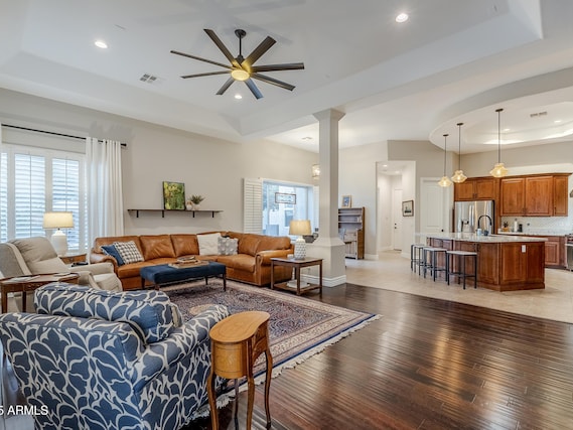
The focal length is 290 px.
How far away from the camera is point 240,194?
25.4 feet

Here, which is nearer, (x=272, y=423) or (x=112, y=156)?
(x=272, y=423)

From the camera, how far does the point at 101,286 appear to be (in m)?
3.58

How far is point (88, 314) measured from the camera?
60.2 inches

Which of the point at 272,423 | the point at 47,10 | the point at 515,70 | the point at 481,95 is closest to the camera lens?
the point at 272,423

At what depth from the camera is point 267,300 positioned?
432 cm

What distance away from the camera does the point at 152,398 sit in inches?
57.1

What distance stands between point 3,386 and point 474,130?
9.11 meters

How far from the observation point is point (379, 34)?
3.56 meters

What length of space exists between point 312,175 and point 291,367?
7.65 metres

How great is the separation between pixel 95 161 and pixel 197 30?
325 cm

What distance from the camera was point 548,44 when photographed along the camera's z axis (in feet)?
10.2

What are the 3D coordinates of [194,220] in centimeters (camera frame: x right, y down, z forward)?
(-214, 12, 693)

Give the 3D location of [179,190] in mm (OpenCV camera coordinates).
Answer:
(-2343, -533, 6540)

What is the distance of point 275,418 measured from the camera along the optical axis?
72.3 inches

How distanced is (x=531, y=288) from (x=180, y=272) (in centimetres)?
593

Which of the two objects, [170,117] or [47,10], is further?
[170,117]

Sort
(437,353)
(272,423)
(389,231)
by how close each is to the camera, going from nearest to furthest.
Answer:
(272,423), (437,353), (389,231)

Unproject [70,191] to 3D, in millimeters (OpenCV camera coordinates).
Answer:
(-3760, -405, 5265)

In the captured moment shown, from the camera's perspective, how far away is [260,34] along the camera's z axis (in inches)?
144

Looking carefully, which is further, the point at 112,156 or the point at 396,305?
the point at 112,156

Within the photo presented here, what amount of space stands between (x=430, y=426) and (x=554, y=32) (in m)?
3.86

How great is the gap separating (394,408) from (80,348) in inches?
73.6
